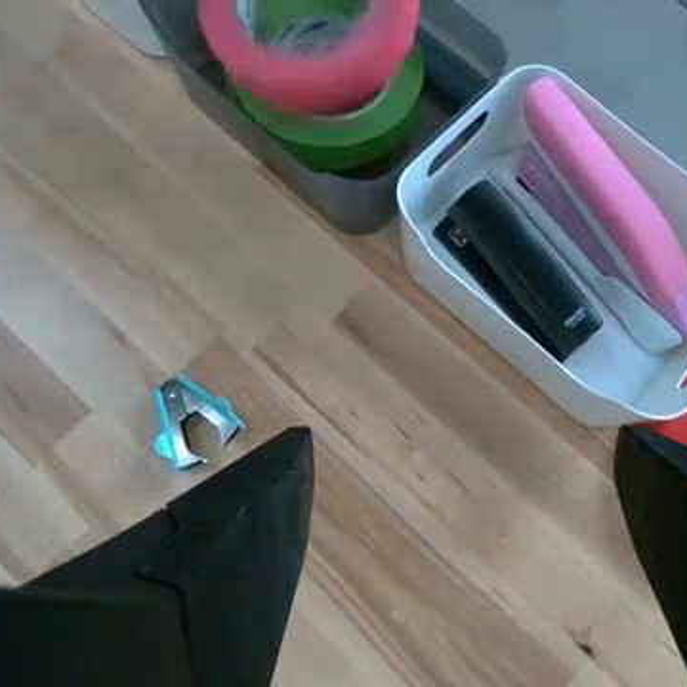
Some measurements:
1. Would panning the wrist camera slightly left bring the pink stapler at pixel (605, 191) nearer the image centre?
no
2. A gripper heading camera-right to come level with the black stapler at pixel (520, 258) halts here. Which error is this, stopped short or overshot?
stopped short
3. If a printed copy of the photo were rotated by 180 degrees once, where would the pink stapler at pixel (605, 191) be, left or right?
left
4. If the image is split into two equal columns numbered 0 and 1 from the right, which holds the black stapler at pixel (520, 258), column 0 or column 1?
column 0
